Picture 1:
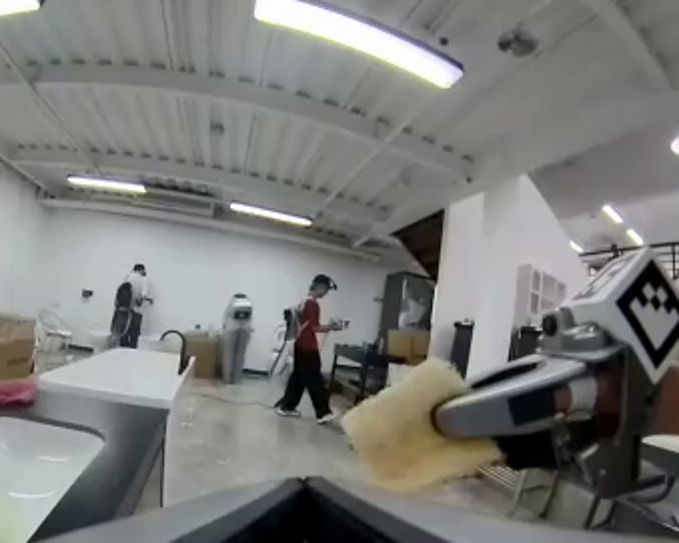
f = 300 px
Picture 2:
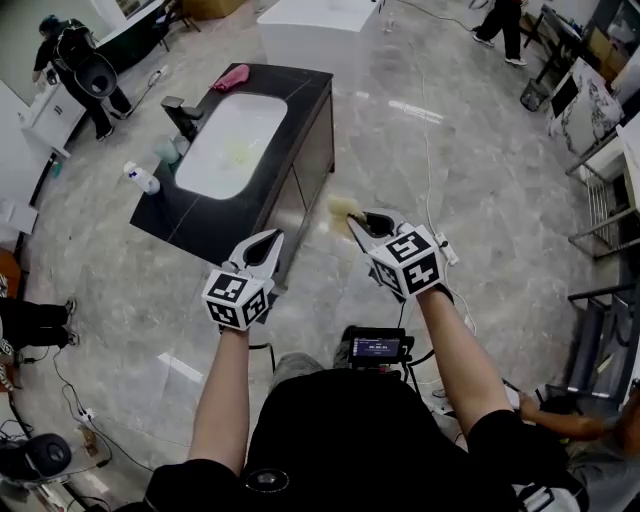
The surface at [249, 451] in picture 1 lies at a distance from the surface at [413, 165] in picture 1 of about 11 feet.
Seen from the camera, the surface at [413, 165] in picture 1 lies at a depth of 11 feet.
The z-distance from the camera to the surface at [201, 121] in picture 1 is 10 feet.
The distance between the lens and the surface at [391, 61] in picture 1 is 5 feet.
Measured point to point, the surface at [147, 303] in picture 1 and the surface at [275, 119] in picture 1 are 12 feet apart.
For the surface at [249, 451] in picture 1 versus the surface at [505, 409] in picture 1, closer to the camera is the surface at [505, 409] in picture 1.
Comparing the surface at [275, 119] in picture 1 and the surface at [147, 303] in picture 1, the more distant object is the surface at [147, 303] in picture 1.
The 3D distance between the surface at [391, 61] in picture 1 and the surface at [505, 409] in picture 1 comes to 7 feet.
